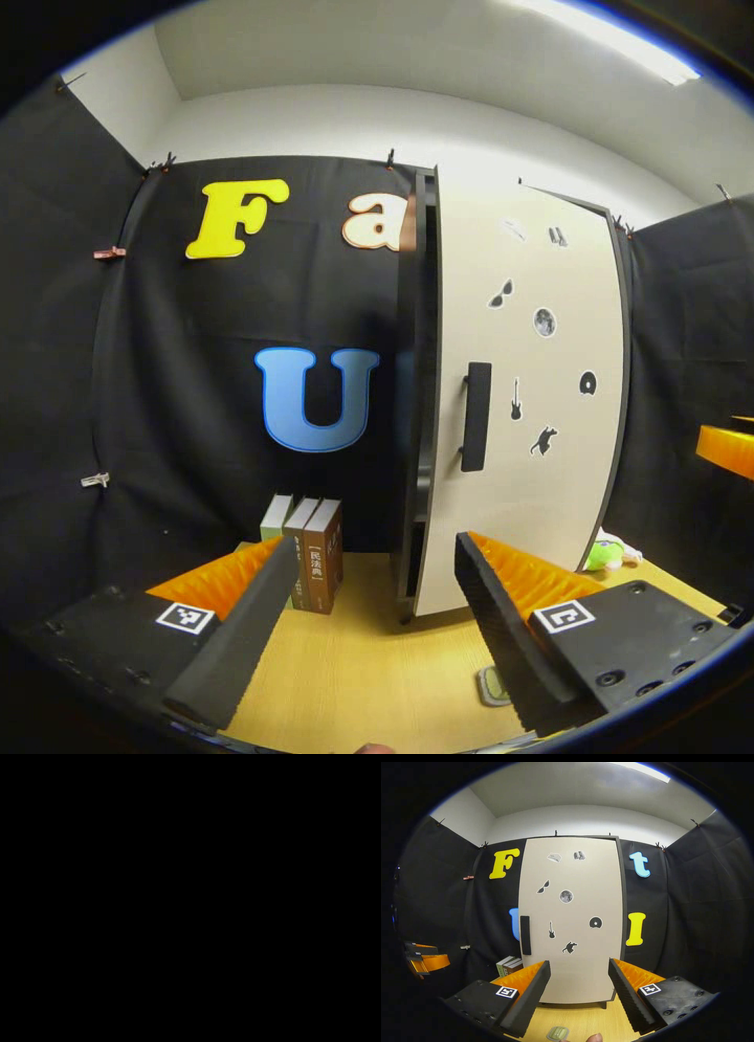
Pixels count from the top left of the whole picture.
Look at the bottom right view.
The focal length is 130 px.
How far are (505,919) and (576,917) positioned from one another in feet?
2.375

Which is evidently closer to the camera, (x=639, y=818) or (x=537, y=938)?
(x=537, y=938)

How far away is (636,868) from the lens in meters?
0.869

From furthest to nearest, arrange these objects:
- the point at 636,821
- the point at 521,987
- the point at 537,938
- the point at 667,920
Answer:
the point at 636,821 > the point at 667,920 > the point at 537,938 > the point at 521,987

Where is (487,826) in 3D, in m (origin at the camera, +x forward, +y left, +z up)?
(0.930, 0.914, 0.956)

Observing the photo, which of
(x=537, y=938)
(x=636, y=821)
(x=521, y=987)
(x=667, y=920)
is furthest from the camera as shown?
(x=636, y=821)

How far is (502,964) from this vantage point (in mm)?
563

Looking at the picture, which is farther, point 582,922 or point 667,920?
point 667,920

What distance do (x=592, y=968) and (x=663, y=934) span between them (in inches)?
34.97

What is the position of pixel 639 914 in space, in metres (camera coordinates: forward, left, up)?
(0.860, -0.564, -0.111)

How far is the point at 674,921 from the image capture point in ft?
2.424

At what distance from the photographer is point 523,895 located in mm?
411

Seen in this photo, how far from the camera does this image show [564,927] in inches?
15.91

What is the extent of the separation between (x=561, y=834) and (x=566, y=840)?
30.68 inches

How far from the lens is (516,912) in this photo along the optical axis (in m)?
0.876

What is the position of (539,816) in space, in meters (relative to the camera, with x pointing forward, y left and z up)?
(1.066, 0.338, 1.097)

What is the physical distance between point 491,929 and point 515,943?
257mm

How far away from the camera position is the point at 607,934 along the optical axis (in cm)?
39.0

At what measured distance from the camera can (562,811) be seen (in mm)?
1078

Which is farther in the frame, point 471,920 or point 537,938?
point 471,920

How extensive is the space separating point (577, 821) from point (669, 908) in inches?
51.01

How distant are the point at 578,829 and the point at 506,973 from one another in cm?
143.5

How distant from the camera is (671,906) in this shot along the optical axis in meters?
0.787
